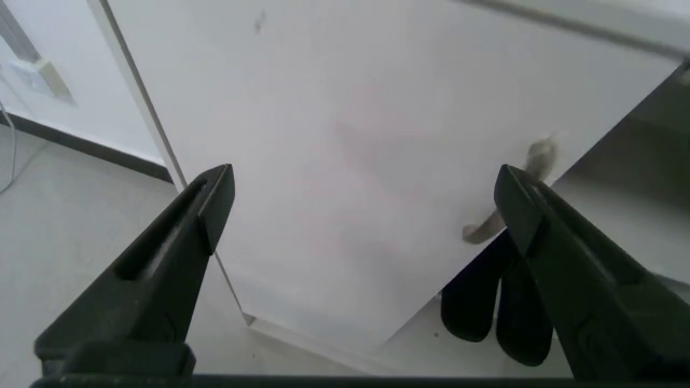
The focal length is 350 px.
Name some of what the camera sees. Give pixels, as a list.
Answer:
- small pale handle (541, 158)

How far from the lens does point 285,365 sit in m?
0.654

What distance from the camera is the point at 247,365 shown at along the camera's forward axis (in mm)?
657
